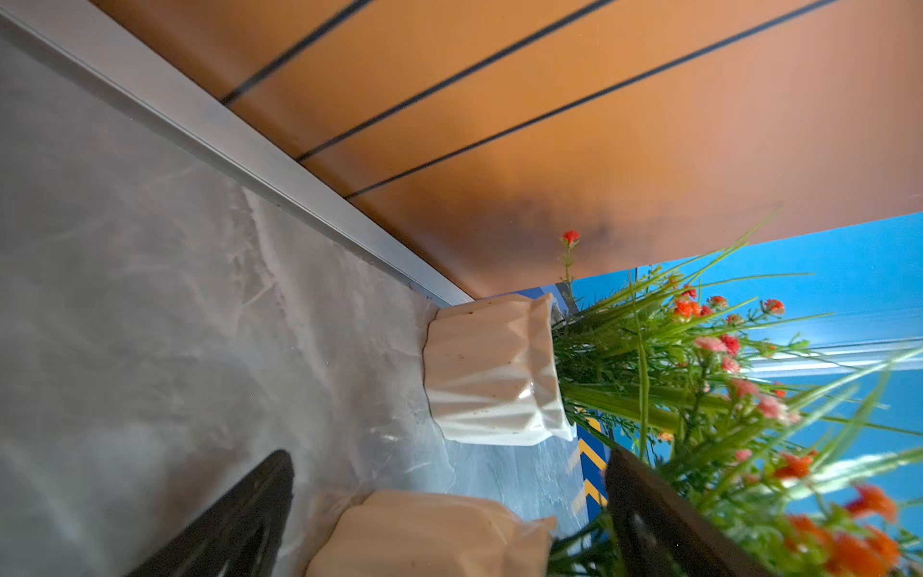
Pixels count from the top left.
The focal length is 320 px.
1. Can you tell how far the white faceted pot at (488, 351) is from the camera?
roughly 19.0cm
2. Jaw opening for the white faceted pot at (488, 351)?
roughly 7.9cm
